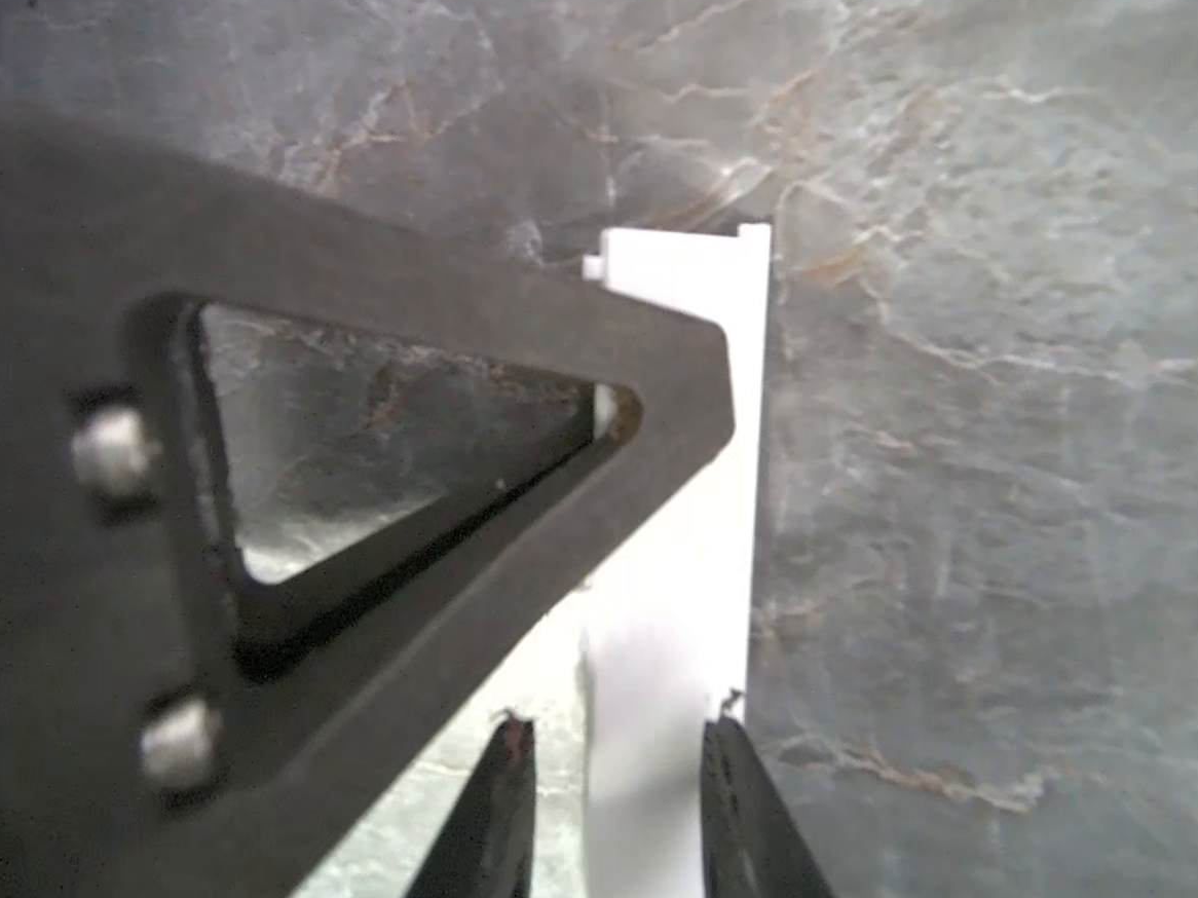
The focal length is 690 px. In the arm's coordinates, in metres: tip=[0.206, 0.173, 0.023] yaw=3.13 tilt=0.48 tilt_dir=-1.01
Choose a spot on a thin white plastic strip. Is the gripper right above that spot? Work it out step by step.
Thin white plastic strip: pixel (675, 626)
Going straight down, the gripper lands at: (614, 765)
Gap right in the picture ≈ 0.008 m
Gap up in the picture ≈ 0.019 m
Picture right, in the arm's axes = (cos(yaw), sin(yaw)) = (cos(3.13), sin(3.13)) = (-1.000, 0.012)
Picture up, in the arm's axes = (-sin(yaw), cos(yaw)) = (-0.012, -1.000)
Move = gap right × picture right + gap up × picture up = 0.008 × (-1.000, 0.012) + 0.019 × (-0.012, -1.000) = (-0.008, -0.019) m
Goal = tip + move = (0.206, 0.173) + (-0.008, -0.019) = (0.198, 0.154) m
Distance to move = √((-0.008)² + (-0.019)²) = 0.021 m
Lined up (within 0.02 m)? 0.021 ≥ 0.02, so no
